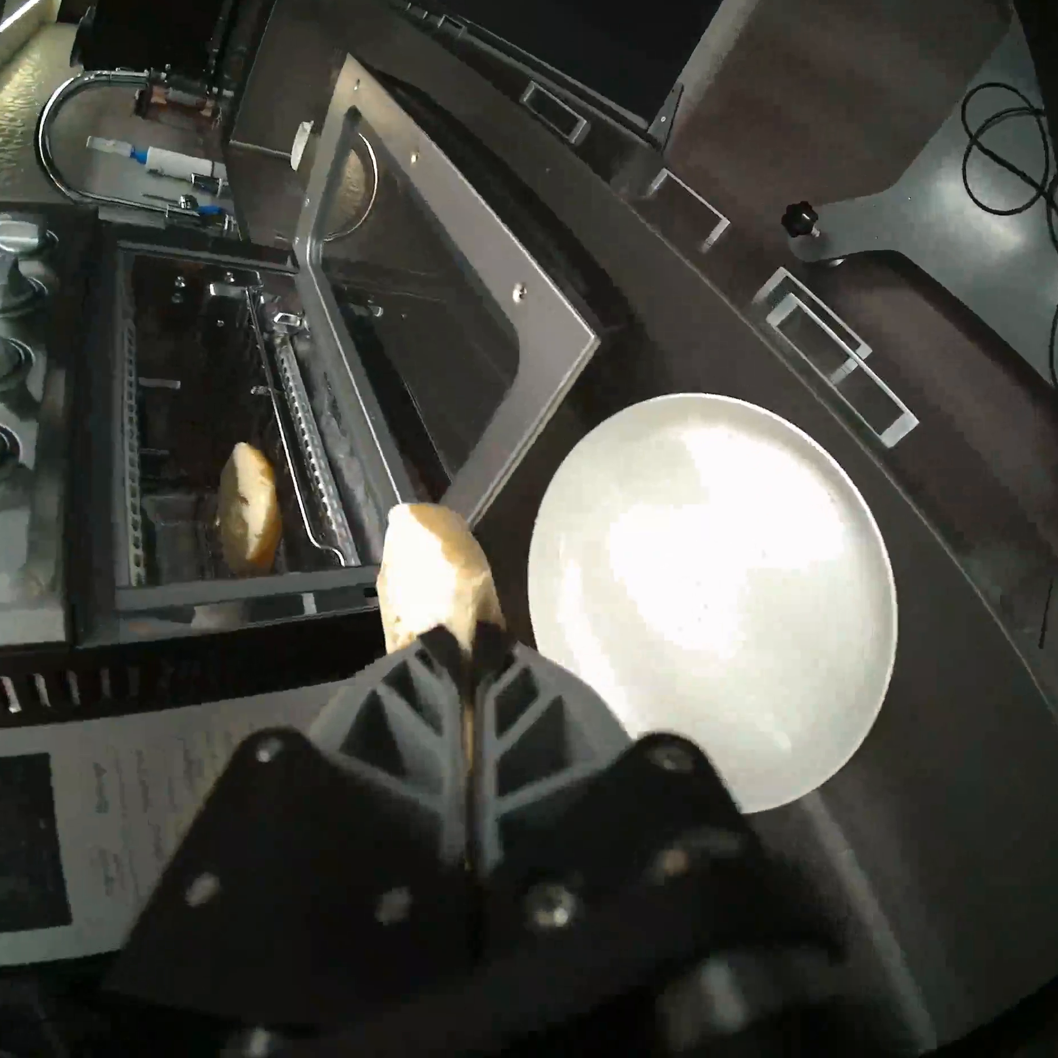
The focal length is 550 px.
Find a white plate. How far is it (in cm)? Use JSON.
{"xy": [713, 571], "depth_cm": 24.0}
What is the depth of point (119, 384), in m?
0.33
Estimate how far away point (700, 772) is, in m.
0.07
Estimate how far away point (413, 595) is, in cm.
13.2
